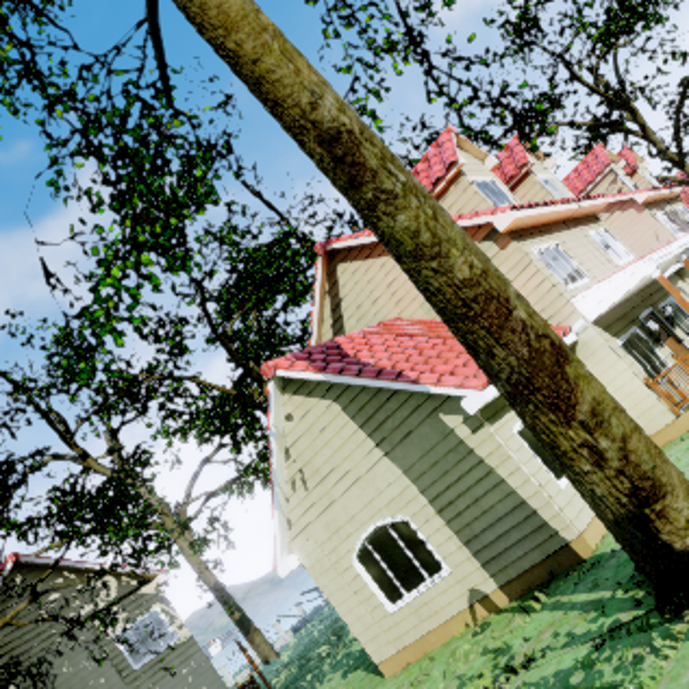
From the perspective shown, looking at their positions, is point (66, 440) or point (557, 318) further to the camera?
point (66, 440)

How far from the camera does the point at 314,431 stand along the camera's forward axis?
14600mm

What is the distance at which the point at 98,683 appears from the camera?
74.4 ft

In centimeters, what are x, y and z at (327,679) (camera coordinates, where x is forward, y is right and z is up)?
(2206, -54, -1075)

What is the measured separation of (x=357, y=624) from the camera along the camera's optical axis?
15039 millimetres

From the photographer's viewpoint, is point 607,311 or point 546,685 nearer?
point 546,685

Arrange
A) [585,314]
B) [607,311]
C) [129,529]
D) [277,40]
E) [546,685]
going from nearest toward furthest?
1. [546,685]
2. [277,40]
3. [585,314]
4. [607,311]
5. [129,529]

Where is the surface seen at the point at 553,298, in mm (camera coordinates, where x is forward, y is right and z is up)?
(16193, 4901, 1046)

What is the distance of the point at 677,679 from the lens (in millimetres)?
6026

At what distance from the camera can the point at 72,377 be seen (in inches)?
712

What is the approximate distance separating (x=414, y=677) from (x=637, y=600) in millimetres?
6404

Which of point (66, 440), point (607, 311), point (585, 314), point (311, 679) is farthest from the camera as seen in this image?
point (66, 440)

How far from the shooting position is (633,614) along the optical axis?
791 cm

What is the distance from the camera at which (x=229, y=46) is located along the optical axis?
29.9ft

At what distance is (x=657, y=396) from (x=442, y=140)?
8.31 m

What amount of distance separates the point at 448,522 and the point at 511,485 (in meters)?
1.62

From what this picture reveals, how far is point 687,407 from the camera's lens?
15266 millimetres

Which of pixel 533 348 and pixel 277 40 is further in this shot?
pixel 277 40

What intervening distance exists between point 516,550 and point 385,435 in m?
3.22

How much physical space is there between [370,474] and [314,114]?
25.1 ft

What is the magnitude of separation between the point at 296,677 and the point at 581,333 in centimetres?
2137

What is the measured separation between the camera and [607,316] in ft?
55.5

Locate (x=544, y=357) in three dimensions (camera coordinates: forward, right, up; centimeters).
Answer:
(819, 238, -17)
